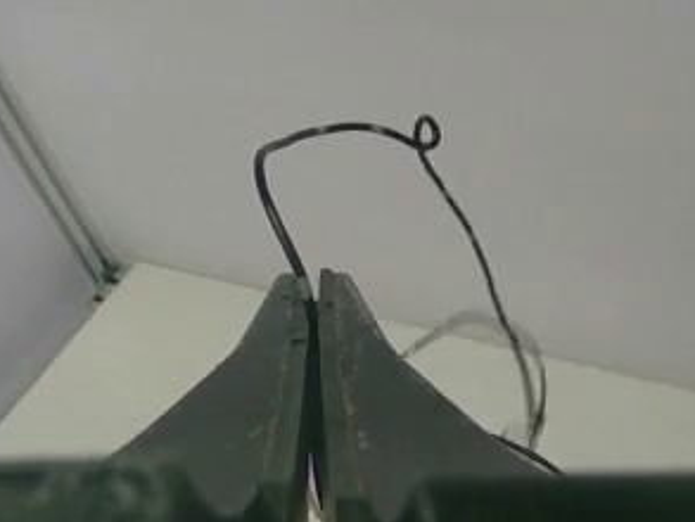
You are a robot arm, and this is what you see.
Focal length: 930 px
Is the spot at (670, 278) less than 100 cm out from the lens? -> yes
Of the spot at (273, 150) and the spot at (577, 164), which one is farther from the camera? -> the spot at (273, 150)
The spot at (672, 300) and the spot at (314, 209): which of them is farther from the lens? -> the spot at (314, 209)
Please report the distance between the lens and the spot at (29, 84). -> about 93.6 cm
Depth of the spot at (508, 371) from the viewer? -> about 84.2 cm
